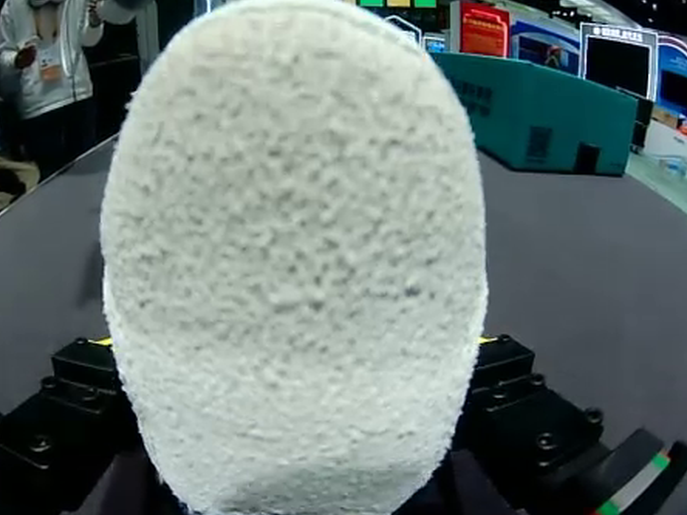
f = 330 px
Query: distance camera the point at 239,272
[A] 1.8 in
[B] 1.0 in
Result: A
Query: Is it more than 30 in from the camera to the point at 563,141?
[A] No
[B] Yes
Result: A
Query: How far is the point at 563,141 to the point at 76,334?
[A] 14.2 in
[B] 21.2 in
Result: B
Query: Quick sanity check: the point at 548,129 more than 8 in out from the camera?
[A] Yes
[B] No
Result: A
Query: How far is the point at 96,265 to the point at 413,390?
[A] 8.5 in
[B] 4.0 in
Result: A
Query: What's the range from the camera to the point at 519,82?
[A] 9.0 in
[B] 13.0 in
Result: B
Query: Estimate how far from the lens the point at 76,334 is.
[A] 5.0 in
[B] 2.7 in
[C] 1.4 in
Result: A
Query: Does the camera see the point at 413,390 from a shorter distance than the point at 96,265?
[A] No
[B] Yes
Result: B
